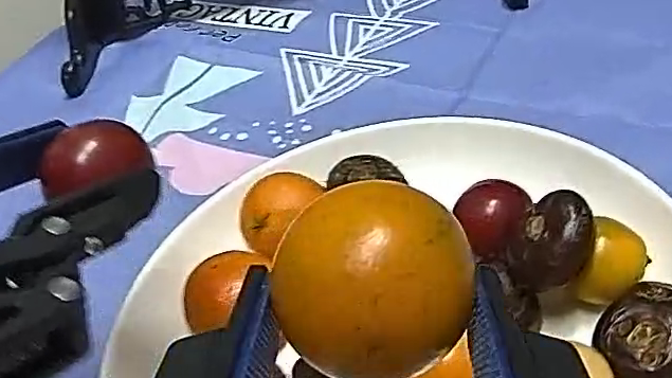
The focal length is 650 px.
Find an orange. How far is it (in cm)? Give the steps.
Pixel: (374, 284)
Edges: (290, 343), (456, 219)
Apparent size = sqrt((456 - 290)^2 + (343 - 219)^2) = 207 px
Real size: about 3.5 cm
Distance = focal length * real size / apparent size = 650 * 3.5 / 207 = 11.0 cm
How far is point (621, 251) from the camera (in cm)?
24.2
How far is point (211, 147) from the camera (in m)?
0.411
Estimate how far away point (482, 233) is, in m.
0.271
